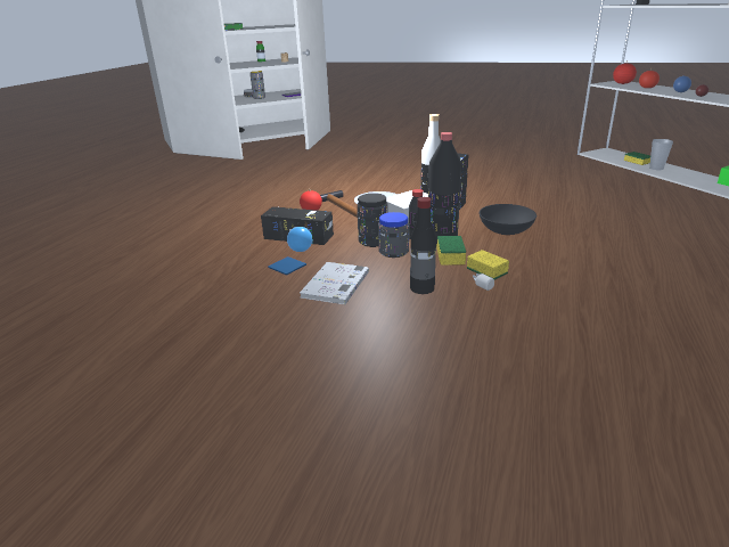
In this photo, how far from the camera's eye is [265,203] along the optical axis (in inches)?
73.52

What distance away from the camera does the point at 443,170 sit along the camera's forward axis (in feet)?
4.577

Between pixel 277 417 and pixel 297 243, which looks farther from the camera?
pixel 297 243

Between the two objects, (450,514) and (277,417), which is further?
(277,417)

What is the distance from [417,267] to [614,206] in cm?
87.7

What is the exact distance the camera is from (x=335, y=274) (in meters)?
1.341

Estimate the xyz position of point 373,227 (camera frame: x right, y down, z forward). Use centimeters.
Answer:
(2.4, -13.0, 147.5)

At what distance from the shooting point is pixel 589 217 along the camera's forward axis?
1.654 metres

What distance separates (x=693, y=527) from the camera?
0.698 m

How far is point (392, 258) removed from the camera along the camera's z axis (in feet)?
4.736

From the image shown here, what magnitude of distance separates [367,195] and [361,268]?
0.818ft

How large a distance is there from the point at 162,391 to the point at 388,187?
1.230m

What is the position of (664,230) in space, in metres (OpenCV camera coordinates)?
(0.884, -0.126, 1.542)

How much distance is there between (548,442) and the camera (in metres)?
0.836

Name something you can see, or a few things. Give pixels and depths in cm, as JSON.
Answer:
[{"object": "ball", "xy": [300, 239], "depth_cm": 145.3}, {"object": "sponge", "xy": [451, 250], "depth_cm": 138.1}, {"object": "bottle", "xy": [444, 187], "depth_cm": 141.6}]

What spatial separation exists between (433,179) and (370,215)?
198mm

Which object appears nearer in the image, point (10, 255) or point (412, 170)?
point (10, 255)

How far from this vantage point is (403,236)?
1417 millimetres
